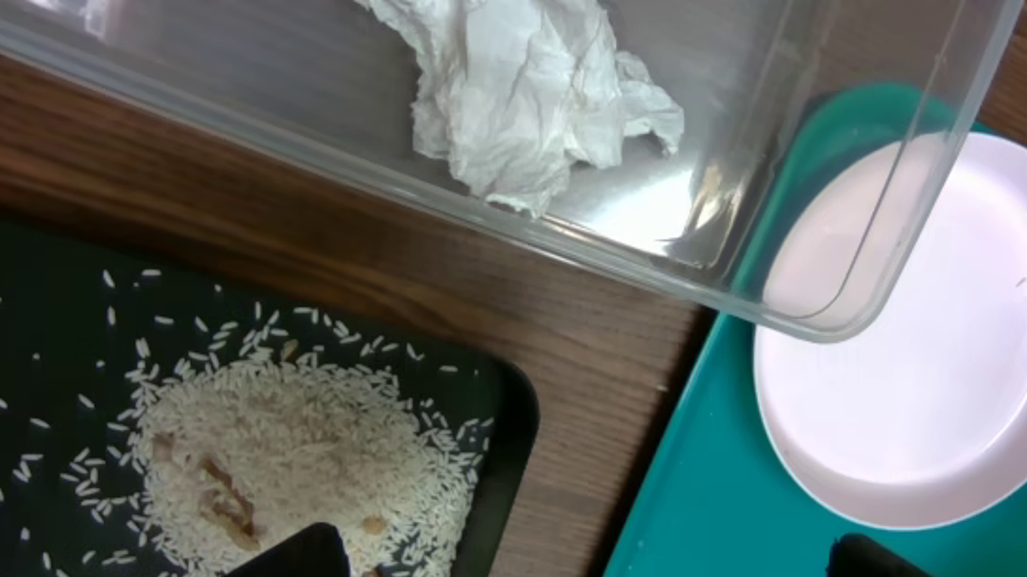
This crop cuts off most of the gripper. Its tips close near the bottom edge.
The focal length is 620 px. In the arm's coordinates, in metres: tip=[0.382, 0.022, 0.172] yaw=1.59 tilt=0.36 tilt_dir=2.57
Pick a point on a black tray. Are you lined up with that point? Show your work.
Black tray: at (46, 321)
Spot straight below the gripper: (504, 355)
Error right in the image ≈ -0.170 m
Error up in the image ≈ 0.016 m
Image right, in the arm's axes = (cos(yaw), sin(yaw)) = (cos(1.59), sin(1.59)) = (-0.019, 1.000)
Image up, in the arm's axes = (-sin(yaw), cos(yaw)) = (-1.000, -0.019)
Move = error right * image right + error up * image up = -0.170 * (-0.019, 1.000) + 0.016 * (-1.000, -0.019) = (-0.013, -0.170) m
Target = tip + move = (0.382, 0.022) + (-0.013, -0.170) = (0.369, -0.148) m
Distance to move = sqrt((-0.013)^2 + (-0.170)^2) = 0.170 m
Lined up (within 0.02 m)? 0.170 >= 0.02, so no
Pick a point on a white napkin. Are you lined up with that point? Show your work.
White napkin: at (536, 97)
Spot straight below the gripper: (504, 355)
Error right in the image ≈ 0.008 m
Error up in the image ≈ 0.098 m
Image right, in the arm's axes = (cos(yaw), sin(yaw)) = (cos(1.59), sin(1.59)) = (-0.019, 1.000)
Image up, in the arm's axes = (-sin(yaw), cos(yaw)) = (-1.000, -0.019)
Move = error right * image right + error up * image up = 0.008 * (-0.019, 1.000) + 0.098 * (-1.000, -0.019) = (-0.098, 0.006) m
Target = tip + move = (0.382, 0.022) + (-0.098, 0.006) = (0.284, 0.028) m
Distance to move = sqrt((-0.098)^2 + 0.006^2) = 0.098 m
Lined up (within 0.02 m)? 0.098 >= 0.02, so no
